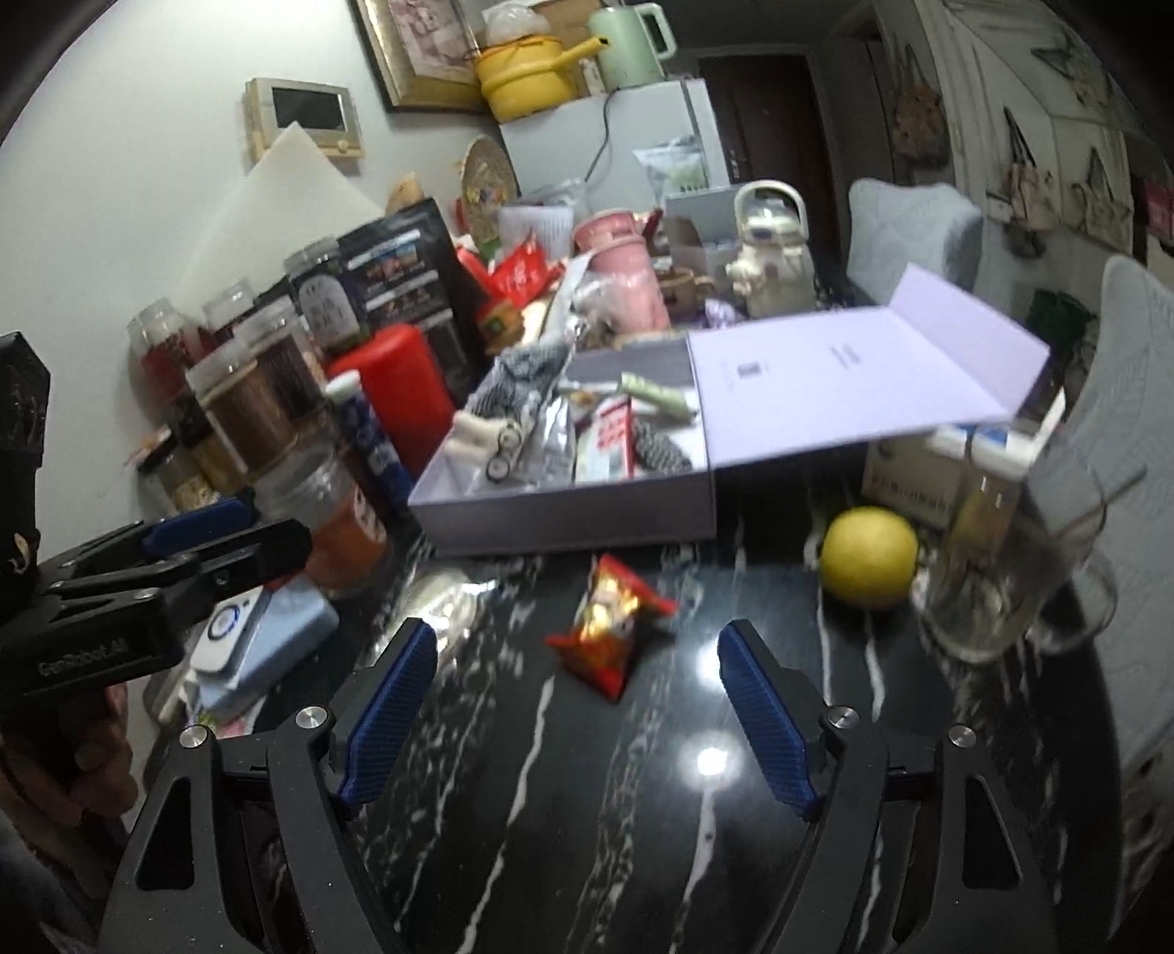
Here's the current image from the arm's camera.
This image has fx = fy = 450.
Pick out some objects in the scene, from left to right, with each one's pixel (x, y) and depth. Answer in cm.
1. glass spice jar: [225, 312], 30.0 cm
2. glass spice jar: [238, 398], 25.9 cm
3. glass spice jar: [275, 335], 28.7 cm
4. glass spice jar: [312, 486], 29.6 cm
5. glass spice jar: [318, 275], 32.1 cm
6. red plastic container: [403, 384], 38.4 cm
7. clear plastic packet: [447, 596], 29.8 cm
8. clear plastic packet: [547, 459], 38.5 cm
9. red gold candy wrapper: [599, 649], 22.8 cm
10. clear plastic packet: [677, 166], 58.3 cm
11. white kettle: [774, 271], 46.5 cm
12. yellow lemon: [869, 555], 19.8 cm
13. lavender cardboard box: [938, 354], 26.5 cm

